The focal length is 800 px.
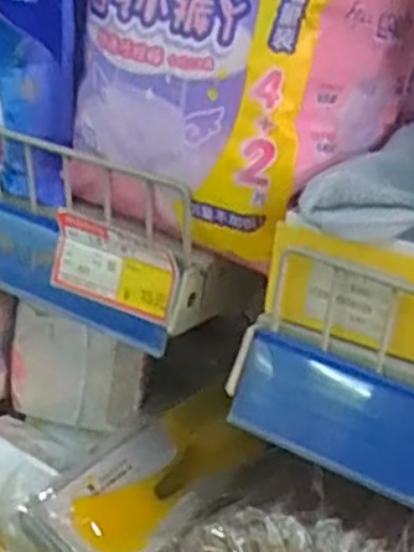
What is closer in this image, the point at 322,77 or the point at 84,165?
the point at 322,77

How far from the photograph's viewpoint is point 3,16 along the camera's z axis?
1.249 feet

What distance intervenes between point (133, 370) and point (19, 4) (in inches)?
9.51

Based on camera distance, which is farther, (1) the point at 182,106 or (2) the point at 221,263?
(2) the point at 221,263

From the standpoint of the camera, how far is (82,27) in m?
0.380

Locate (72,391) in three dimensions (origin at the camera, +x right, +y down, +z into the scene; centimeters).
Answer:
(-9.0, 7.7, 53.5)

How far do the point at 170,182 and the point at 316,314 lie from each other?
8.9 cm

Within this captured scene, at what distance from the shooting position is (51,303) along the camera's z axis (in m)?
0.400

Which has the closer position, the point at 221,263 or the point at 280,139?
the point at 280,139

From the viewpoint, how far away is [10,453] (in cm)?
49.8

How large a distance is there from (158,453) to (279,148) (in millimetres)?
228

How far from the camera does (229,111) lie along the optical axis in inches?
13.06

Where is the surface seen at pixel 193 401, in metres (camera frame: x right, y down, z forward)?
(-0.009, 0.085, 0.539)

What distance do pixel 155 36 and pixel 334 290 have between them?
0.131m

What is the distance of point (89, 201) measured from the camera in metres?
0.411

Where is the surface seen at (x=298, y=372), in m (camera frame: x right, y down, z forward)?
(0.038, 0.040, 0.331)

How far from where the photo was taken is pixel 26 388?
0.540 metres

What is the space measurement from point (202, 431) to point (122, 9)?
0.904 feet

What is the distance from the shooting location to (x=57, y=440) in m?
0.529

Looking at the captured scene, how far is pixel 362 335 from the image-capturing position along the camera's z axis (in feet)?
1.064

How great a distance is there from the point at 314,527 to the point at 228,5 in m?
0.250
